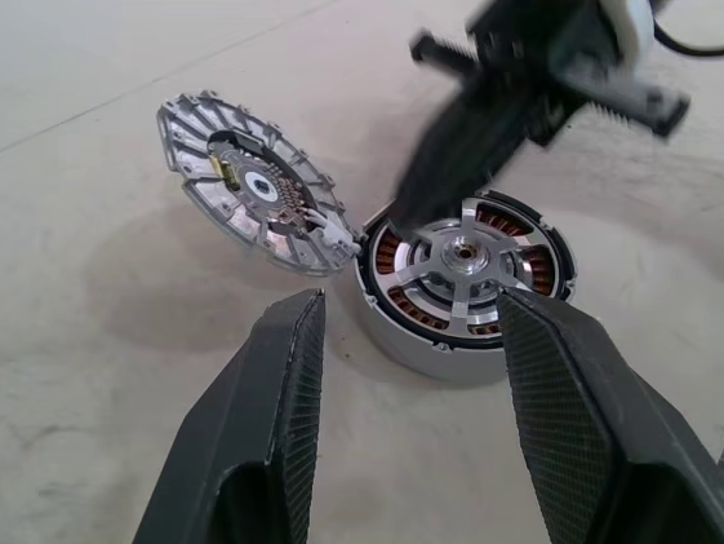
Tell me the distance from the camera to the surface at [47, 476].
16.0 cm

Can you tell how far the surface at [684, 155] is from the camera?
29.4 cm

Is the surface at [107, 318] or the surface at [600, 17] the nearer one?
the surface at [600, 17]

is the surface at [625, 197] closer than 10 cm to the camera
Yes or no?
no

How far do you reckon the surface at [684, 155] is from the surface at [107, 318]?
31.6 cm

For the log: distance between the surface at [625, 197] and the surface at [208, 144]?
21.7 cm

